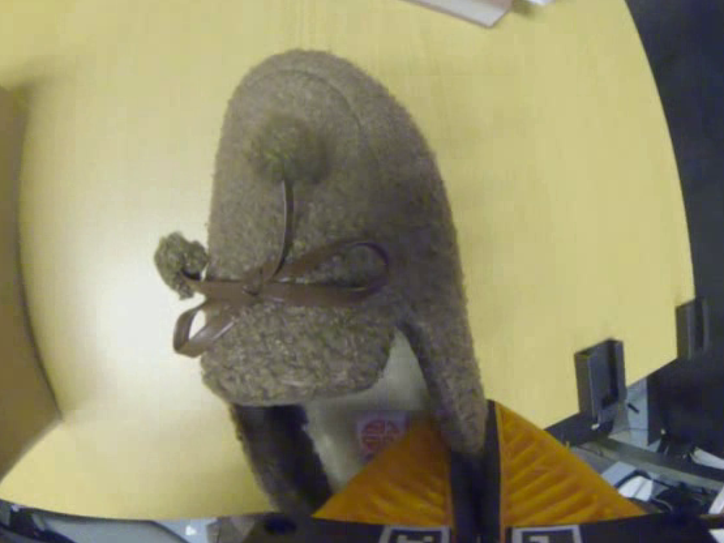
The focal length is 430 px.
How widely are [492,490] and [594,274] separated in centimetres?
33.1

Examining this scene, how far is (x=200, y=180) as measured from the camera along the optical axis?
11.04 inches

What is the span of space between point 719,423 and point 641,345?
1084mm

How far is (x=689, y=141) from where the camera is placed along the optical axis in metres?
0.716

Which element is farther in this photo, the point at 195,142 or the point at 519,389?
the point at 519,389

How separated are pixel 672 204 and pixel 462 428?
17.49 inches

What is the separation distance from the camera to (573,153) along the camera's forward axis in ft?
1.163

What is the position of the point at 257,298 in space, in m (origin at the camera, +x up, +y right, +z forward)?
(-0.008, -0.026, 0.105)

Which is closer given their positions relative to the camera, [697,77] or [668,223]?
[668,223]

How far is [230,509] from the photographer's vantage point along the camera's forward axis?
27.8 centimetres

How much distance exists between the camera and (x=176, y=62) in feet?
0.883

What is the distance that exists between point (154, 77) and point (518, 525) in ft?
1.161

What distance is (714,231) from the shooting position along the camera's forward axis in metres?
0.749

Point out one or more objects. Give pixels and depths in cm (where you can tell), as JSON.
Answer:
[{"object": "yellow bench", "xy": [551, 154], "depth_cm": 34.9}, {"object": "brown bow", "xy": [270, 291]}, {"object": "shoe", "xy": [329, 232]}, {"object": "pompom", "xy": [180, 259]}]

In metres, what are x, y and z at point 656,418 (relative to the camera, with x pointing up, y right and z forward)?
(-0.657, 1.032, 1.214)

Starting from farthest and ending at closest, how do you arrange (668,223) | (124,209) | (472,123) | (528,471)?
(668,223)
(472,123)
(124,209)
(528,471)

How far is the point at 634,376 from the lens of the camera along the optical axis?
1.220 ft

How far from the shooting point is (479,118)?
33.3cm
